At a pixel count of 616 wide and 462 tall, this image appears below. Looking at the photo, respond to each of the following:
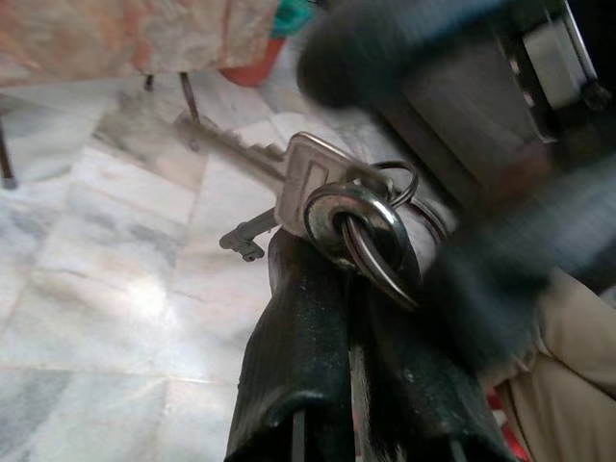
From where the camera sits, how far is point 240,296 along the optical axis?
947 millimetres

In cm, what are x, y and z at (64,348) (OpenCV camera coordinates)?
(-47.9, 24.0, 75.6)

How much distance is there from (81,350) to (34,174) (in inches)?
18.15

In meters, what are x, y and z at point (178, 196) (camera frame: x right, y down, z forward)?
(-0.356, -0.081, 1.053)

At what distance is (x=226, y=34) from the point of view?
982 millimetres

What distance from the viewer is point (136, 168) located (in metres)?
1.055

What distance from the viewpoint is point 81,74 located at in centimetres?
83.3

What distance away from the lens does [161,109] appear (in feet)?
3.983

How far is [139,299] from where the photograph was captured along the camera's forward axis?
2.816 feet

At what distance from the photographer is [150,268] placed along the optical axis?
90.8 centimetres

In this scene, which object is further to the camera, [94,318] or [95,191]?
[95,191]

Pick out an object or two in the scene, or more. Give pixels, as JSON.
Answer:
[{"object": "metal ring", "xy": [360, 230]}]

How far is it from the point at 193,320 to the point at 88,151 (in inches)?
21.52

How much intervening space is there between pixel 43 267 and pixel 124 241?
0.168 meters

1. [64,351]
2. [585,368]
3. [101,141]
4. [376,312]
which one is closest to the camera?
[376,312]

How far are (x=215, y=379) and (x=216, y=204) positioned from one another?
471mm

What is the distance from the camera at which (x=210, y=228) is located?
1030 millimetres

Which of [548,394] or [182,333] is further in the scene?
[182,333]
